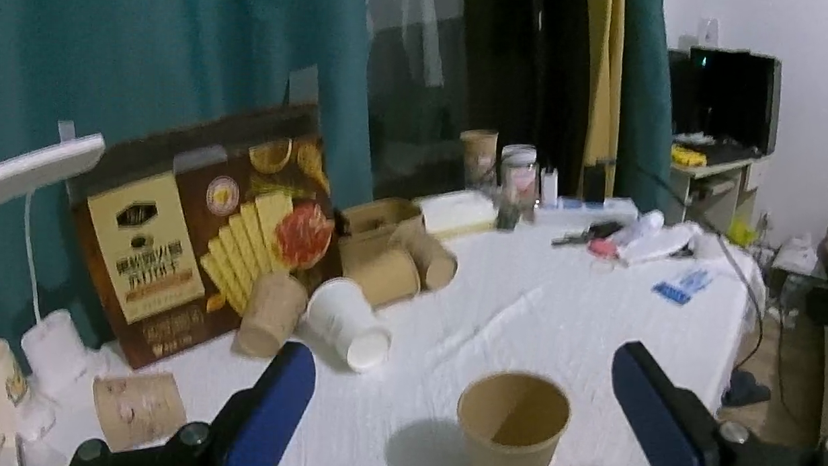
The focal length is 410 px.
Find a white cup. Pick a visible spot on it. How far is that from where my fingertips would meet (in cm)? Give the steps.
Where the fingertips would meet: pixel (461, 340), depth ≈ 13.1 cm
White cup: pixel (341, 315), depth ≈ 40.0 cm
Forward = object depth − fingertip depth = 40.0 − 13.1 = 26.9 cm
Right of the fingertips ≈ -12.2 cm
Down from the fingertips ≈ 4.9 cm
Distance = √(forward² + right² + down²) = √(26.9² + (-12.2)² + 4.9²) = 29.9 cm
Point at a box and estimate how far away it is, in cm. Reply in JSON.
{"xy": [184, 215], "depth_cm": 38.6}
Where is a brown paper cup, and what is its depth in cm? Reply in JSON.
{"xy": [513, 415], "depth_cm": 28.8}
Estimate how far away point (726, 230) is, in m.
1.50
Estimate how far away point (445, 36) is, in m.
1.37
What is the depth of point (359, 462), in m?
0.29
